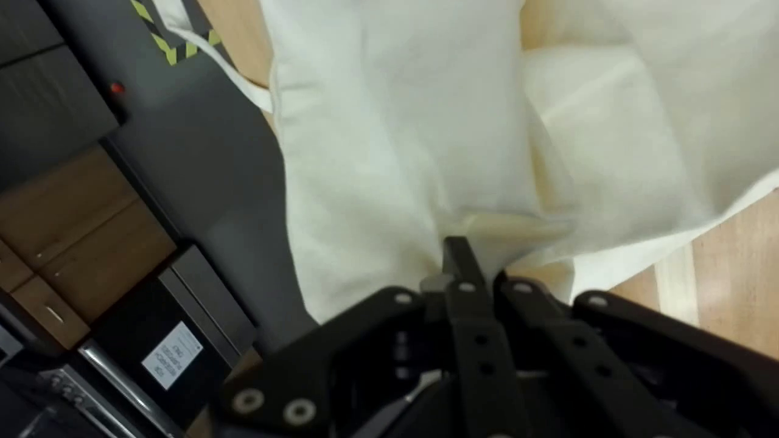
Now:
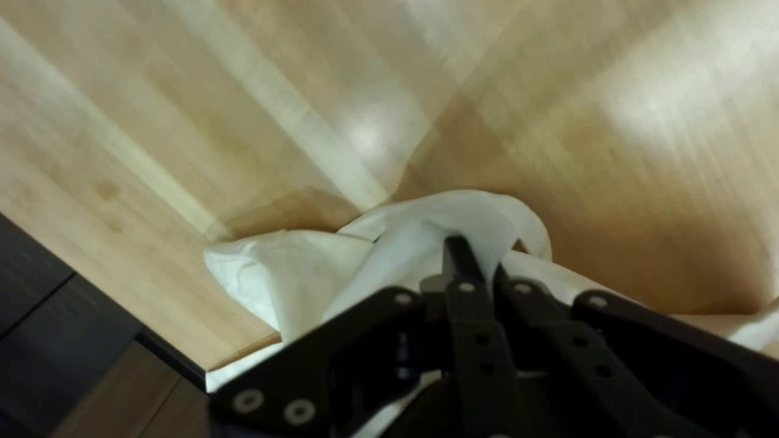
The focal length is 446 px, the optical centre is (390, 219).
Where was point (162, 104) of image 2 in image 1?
out of view
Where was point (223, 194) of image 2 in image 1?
out of view
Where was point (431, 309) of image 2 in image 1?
on the gripper
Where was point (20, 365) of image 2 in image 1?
out of view
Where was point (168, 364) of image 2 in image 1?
[130, 182]
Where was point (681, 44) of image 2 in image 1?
out of view
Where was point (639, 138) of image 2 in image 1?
out of view
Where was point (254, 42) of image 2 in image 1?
out of view
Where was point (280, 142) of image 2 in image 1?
out of view
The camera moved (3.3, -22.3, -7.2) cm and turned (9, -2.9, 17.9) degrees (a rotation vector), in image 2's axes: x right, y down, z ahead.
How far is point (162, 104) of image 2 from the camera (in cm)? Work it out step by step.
Match in image 1: out of view, so can't triangulate
Depth: about 29.6 cm
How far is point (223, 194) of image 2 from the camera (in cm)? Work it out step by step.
Match in image 1: out of view, so can't triangulate
Depth: about 33.0 cm
